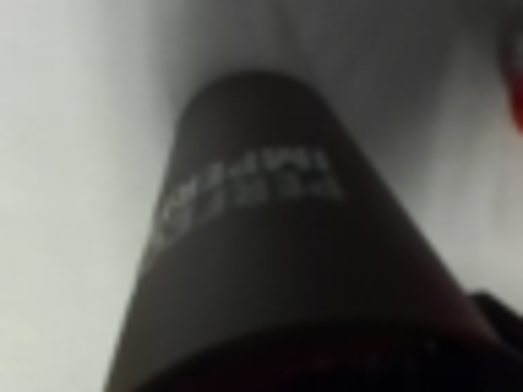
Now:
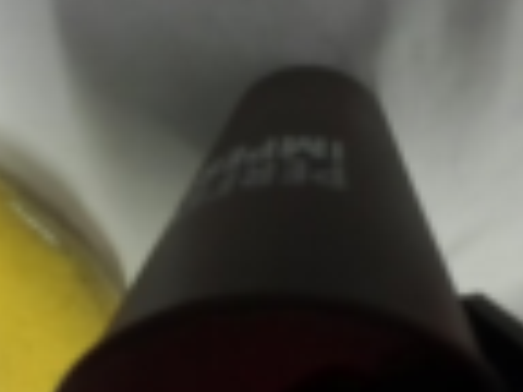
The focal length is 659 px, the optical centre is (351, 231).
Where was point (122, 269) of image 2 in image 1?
out of view
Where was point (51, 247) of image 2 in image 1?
out of view
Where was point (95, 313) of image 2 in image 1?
out of view
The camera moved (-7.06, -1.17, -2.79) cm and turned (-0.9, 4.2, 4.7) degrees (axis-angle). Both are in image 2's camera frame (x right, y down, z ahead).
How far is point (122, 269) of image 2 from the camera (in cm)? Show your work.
Same point in image 1: out of view, so can't triangulate
Depth ≈ 25.2 cm
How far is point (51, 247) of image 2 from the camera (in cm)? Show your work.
Same point in image 1: out of view, so can't triangulate
Depth ≈ 21.0 cm
